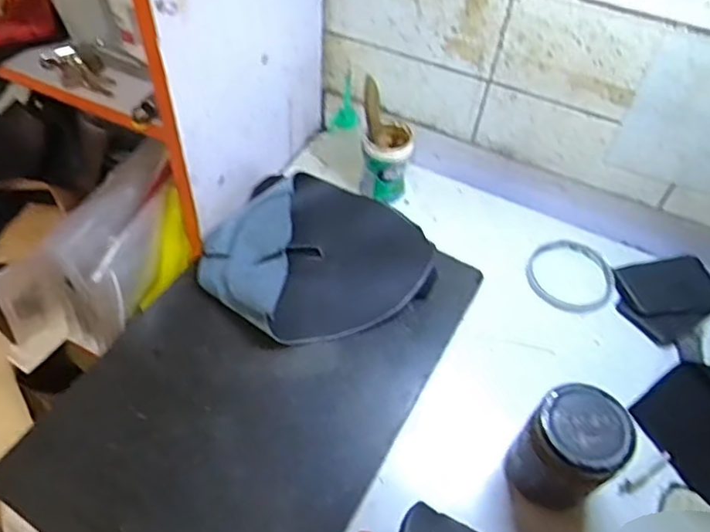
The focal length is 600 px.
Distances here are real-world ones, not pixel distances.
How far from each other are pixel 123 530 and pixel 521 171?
50.3 centimetres

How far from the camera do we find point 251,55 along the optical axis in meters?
0.544

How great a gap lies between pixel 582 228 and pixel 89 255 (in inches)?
19.38

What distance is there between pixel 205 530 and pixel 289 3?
0.465 metres

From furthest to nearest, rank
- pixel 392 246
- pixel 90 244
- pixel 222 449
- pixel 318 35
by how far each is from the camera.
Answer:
pixel 318 35 > pixel 392 246 > pixel 90 244 > pixel 222 449

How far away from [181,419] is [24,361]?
32.1cm

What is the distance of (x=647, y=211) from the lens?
0.593 meters

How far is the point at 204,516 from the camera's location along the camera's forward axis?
1.456 ft

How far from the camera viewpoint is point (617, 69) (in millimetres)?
526

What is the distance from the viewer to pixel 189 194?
1.757ft

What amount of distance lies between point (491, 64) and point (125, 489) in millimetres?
499

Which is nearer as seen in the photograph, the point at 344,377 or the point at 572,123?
the point at 344,377

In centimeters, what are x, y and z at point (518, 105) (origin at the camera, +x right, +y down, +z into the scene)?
(16.1, -15.9, 60.2)

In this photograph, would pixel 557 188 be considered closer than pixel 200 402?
No

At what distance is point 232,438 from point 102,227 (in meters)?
0.226

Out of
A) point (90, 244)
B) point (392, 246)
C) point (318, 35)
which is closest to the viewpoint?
point (90, 244)

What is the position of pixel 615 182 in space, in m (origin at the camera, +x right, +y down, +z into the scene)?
(0.249, -0.080, 0.592)

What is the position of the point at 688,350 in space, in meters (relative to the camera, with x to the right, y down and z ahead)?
(0.289, 0.074, 0.540)

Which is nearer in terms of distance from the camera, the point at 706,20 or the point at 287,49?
the point at 706,20

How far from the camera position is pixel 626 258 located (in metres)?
0.636

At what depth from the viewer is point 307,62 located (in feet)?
2.119

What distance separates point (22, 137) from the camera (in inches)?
26.59

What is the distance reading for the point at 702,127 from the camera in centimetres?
50.7
